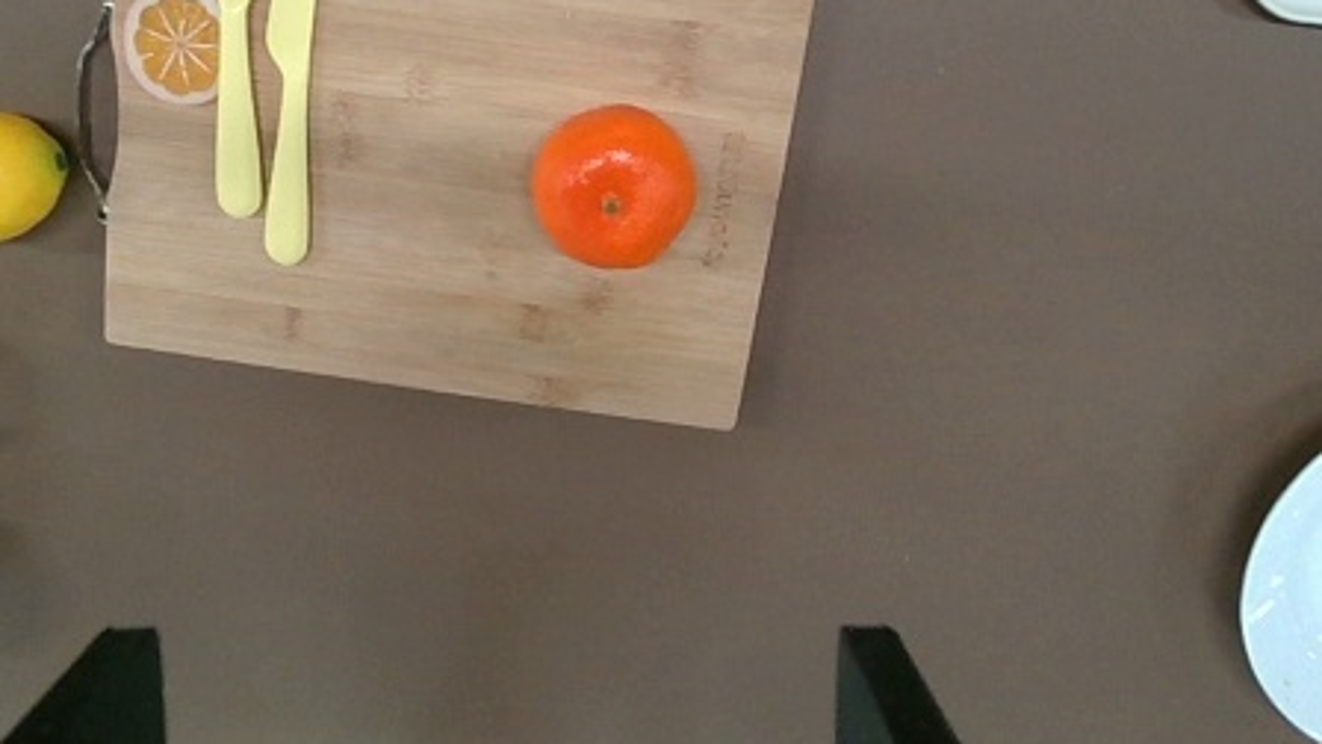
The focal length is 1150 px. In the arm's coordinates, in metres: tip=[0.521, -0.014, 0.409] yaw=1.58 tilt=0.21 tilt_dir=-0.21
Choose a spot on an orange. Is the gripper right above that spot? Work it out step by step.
Orange: pixel (615, 178)
Going straight down, the gripper lands at: (591, 114)
Offset right in the image ≈ 0.011 m
Offset up in the image ≈ -0.023 m
Image right, in the arm's axes = (cos(yaw), sin(yaw)) = (cos(1.58), sin(1.58)) = (-0.009, 1.000)
Image up, in the arm's axes = (-sin(yaw), cos(yaw)) = (-1.000, -0.009)
Move = offset right · image right + offset up · image up = 0.011 · (-0.009, 1.000) + (-0.023) · (-1.000, -0.009) = (0.023, 0.011) m
New position = tip + move = (0.521, -0.014) + (0.023, 0.011) = (0.544, -0.003) m
Distance to move = √(0.023² + 0.011²) = 0.025 m
Lined up (within 0.02 m)? 0.025 ≥ 0.02, so no
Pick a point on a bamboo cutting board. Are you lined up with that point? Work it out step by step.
Bamboo cutting board: pixel (470, 31)
Going straight down, the gripper lands at: (591, 114)
Offset right in the image ≈ -0.059 m
Offset up in the image ≈ 0.035 m
Image right, in the arm's axes = (cos(yaw), sin(yaw)) = (cos(1.58), sin(1.58)) = (-0.009, 1.000)
Image up, in the arm's axes = (-sin(yaw), cos(yaw)) = (-1.000, -0.009)
Move = offset right · image right + offset up · image up = -0.059 · (-0.009, 1.000) + 0.035 · (-1.000, -0.009) = (-0.034, -0.059) m
New position = tip + move = (0.521, -0.014) + (-0.034, -0.059) = (0.487, -0.073) m
Distance to move = √((-0.034)² + (-0.059)²) = 0.068 m
Lined up (within 0.02 m)? 0.068 ≥ 0.02, so no
